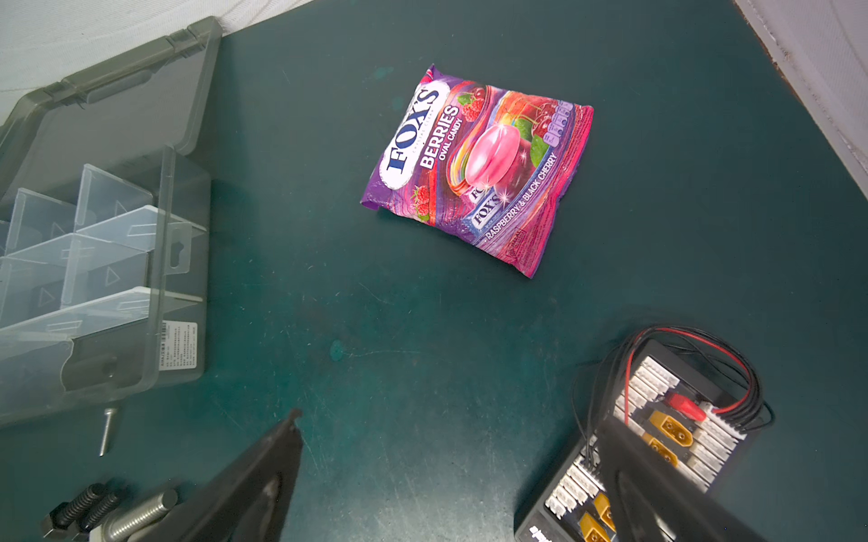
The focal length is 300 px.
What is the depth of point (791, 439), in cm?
17.8
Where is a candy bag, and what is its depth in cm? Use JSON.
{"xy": [474, 170], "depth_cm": 22.7}
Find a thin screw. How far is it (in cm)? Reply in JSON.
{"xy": [110, 411], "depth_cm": 26.3}
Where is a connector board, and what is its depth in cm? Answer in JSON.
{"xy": [568, 514], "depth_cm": 17.5}
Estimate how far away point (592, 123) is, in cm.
25.2
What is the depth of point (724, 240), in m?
0.212
